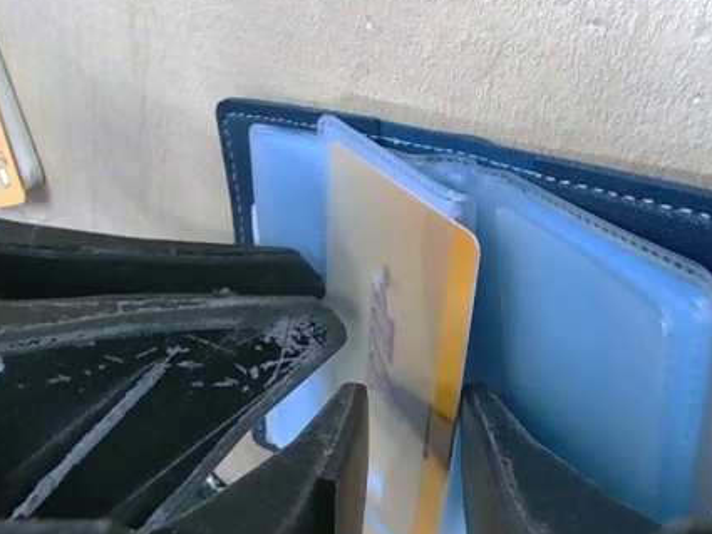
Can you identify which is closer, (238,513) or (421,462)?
(238,513)

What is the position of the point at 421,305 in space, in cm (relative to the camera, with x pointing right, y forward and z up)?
(1.2, 13.4, -0.7)

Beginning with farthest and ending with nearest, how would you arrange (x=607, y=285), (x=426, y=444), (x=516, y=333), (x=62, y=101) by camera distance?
(x=62, y=101)
(x=426, y=444)
(x=516, y=333)
(x=607, y=285)

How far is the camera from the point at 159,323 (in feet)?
0.461

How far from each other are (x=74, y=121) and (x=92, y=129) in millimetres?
15

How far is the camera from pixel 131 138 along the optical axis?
0.248m

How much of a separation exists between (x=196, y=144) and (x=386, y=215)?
0.096 meters

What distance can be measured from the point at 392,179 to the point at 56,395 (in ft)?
0.245

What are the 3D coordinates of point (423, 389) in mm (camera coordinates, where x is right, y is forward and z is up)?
(13, 141, -24)

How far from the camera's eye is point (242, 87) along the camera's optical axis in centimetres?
19.1

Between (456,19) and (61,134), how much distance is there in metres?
0.205

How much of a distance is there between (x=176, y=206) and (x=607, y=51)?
0.159m

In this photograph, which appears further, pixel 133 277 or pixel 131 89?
pixel 131 89

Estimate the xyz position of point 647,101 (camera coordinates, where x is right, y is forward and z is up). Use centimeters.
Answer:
(4.5, 10.9, 2.5)

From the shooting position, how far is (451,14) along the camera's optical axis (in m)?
0.133

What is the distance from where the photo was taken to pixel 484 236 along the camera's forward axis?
0.409 ft

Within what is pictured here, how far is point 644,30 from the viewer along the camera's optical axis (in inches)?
4.21

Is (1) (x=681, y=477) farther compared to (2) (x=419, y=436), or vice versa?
(2) (x=419, y=436)

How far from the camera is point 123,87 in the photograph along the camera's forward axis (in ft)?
0.787

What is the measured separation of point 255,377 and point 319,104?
0.208 feet

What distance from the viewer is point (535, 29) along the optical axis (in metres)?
0.121

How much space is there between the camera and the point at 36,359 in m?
0.136

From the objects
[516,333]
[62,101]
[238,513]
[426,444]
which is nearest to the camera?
[238,513]
